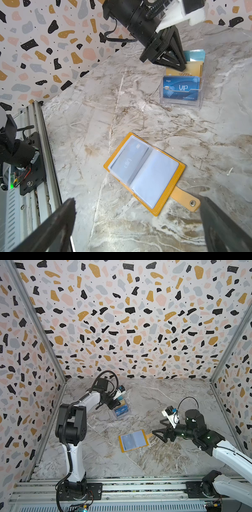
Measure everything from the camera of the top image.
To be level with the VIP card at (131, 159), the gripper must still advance 7.5 inches.
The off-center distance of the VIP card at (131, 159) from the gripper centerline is 0.5 inches to the left.
